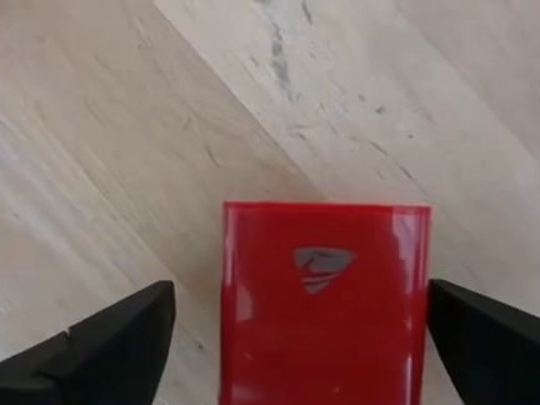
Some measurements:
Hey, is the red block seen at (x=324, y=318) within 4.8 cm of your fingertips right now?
Yes.
